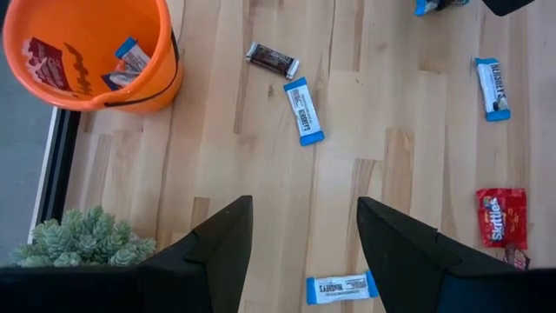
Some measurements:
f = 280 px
Compute the norm of the vector from the red packet at (502, 201) to the brown Payday bar at (263, 56). ~39.8 cm
Grasp planning: width of the red packet at (502, 201)? ~6.8 cm
What's the depth to the orange bucket? ~34.0 cm
The plant and the red packet at (502, 201): which one is nearer to the camera? The plant
